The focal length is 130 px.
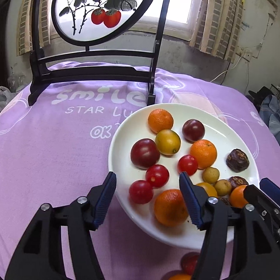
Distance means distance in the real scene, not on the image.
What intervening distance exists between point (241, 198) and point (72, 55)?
0.438 m

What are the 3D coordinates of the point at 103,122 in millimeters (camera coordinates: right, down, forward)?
(-67, -32, 237)

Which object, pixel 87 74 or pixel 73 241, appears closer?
pixel 73 241

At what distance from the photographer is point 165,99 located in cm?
31.8

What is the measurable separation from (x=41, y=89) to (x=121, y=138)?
33.9 cm

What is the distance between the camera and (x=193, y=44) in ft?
2.016

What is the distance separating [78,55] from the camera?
0.846 feet

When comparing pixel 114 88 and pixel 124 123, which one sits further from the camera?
pixel 114 88

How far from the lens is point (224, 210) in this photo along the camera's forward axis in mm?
60

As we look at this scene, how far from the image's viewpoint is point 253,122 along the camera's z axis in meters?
0.299

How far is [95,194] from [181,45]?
988mm

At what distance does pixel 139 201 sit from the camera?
13.3 cm

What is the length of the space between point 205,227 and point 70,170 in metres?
0.180

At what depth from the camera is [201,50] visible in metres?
0.570

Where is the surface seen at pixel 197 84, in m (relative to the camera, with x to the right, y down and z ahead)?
(0.186, -0.182, 0.379)

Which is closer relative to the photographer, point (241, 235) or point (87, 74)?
point (241, 235)

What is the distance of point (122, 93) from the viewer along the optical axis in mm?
307
